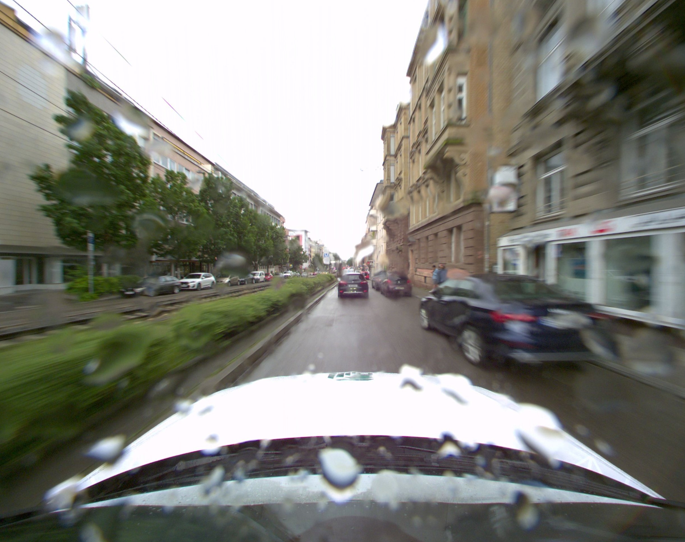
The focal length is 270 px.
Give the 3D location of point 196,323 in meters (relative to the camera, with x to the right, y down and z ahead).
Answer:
(-2.35, 0.83, 4.45)

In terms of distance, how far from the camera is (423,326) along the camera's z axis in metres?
7.08

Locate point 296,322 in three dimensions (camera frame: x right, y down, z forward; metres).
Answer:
(-1.40, 1.54, 8.36)

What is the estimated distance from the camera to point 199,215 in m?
27.2

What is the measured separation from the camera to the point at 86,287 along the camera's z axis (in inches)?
672

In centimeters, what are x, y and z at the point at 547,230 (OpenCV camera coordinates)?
(554, -108, 727)

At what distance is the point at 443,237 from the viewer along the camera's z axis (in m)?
16.5

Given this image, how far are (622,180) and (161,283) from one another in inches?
912

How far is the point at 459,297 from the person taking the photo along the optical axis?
5.01 metres

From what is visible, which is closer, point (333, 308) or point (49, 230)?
point (333, 308)

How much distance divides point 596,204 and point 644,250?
1.51m

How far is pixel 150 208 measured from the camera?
1982 centimetres

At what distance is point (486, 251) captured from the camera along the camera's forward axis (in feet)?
41.1

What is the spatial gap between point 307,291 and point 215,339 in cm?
970

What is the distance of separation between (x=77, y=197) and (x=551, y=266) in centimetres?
2408

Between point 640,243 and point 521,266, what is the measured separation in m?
3.29

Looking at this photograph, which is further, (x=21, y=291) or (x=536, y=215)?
(x=21, y=291)

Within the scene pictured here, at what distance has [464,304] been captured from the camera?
4682mm

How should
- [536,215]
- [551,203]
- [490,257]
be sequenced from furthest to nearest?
[490,257], [536,215], [551,203]

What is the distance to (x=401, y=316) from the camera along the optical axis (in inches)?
358

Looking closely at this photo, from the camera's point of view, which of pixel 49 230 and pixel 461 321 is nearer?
pixel 461 321

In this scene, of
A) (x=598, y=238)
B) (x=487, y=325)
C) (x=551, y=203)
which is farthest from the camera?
(x=551, y=203)

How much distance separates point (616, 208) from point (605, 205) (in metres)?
0.24
